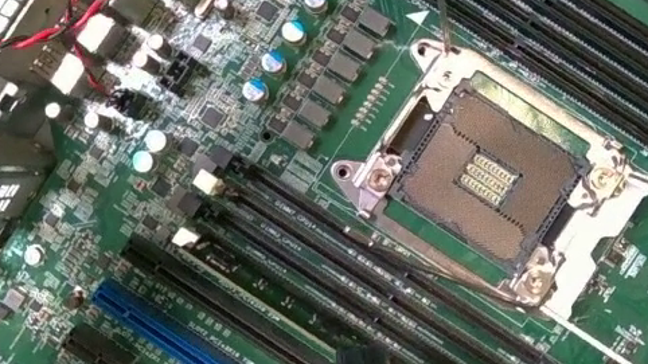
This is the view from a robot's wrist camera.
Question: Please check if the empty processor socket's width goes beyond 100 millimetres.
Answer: nope

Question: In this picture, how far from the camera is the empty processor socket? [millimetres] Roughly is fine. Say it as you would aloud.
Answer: two hundred three millimetres

